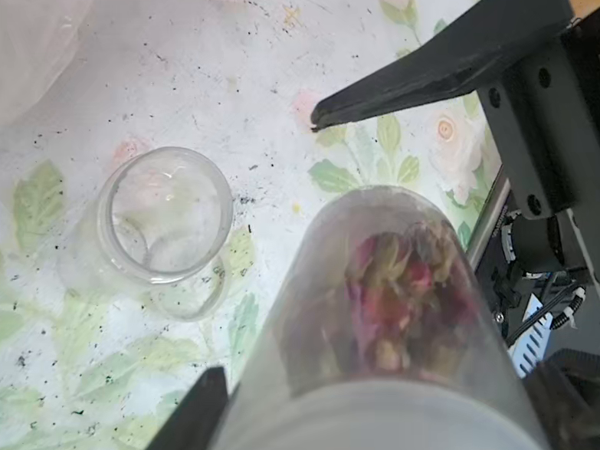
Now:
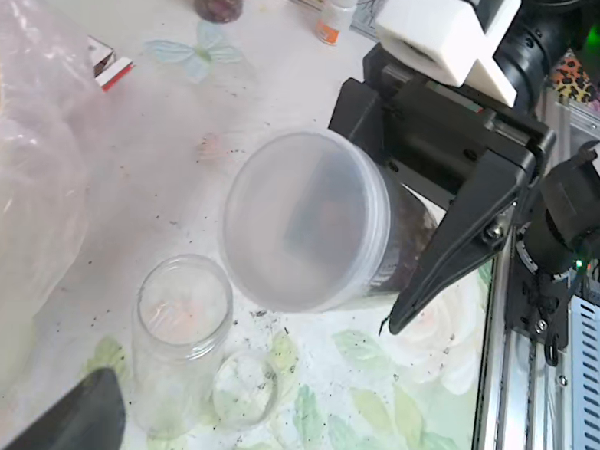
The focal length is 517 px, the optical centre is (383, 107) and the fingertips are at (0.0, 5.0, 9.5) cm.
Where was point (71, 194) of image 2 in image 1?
[67, 28]
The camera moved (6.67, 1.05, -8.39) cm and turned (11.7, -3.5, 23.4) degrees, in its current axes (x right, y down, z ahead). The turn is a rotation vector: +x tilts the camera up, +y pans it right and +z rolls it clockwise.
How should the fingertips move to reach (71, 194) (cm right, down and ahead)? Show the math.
Match in image 1: (67, 28)
Lens distortion: small, but non-square pixels can throw off triangulation
Depth ≈ 25.7 cm
Right of the camera ≈ -15.5 cm
Down from the camera ≈ 4.1 cm
From the fingertips = (right, down, depth) − fingertips = (-15.5, 4.1, 25.7) − (0.0, 5.0, 9.5) = (-15.5, -0.9, 16.2) cm
Between the fingers? no
